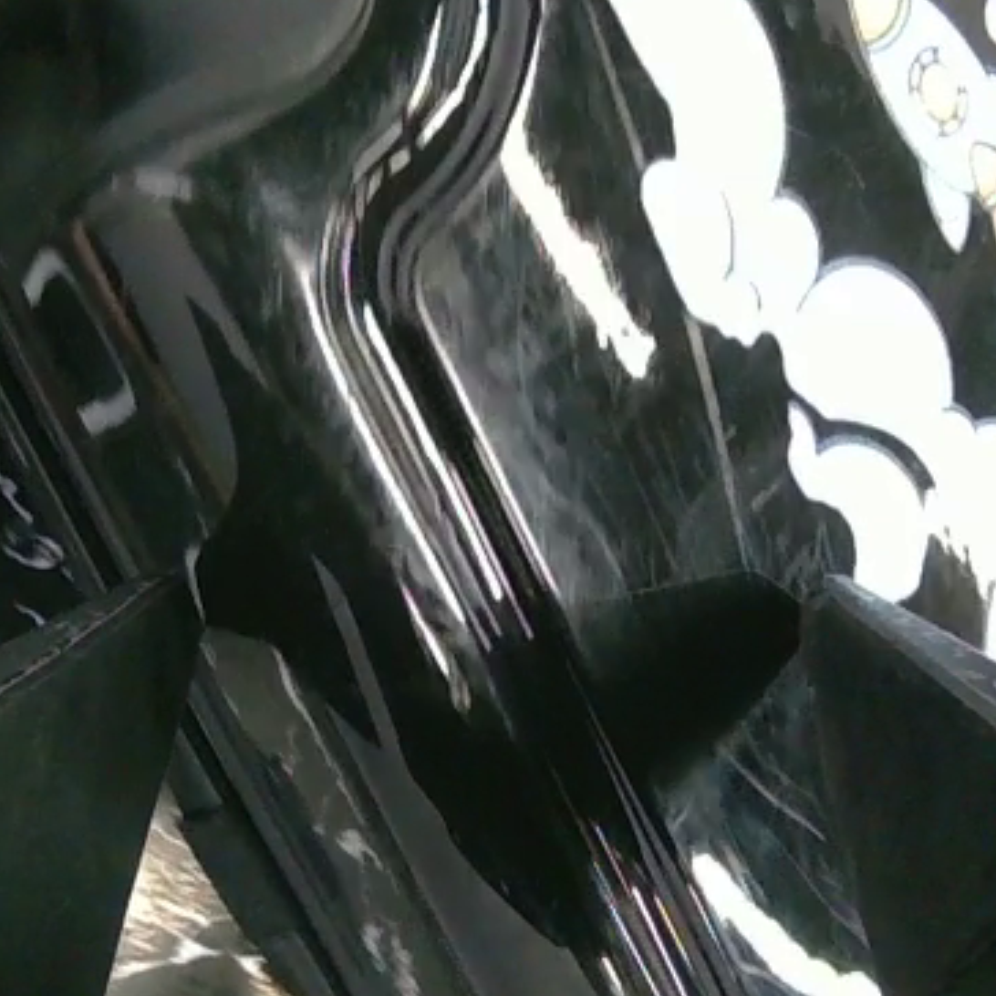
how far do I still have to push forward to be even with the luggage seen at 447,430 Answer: 0.9 cm
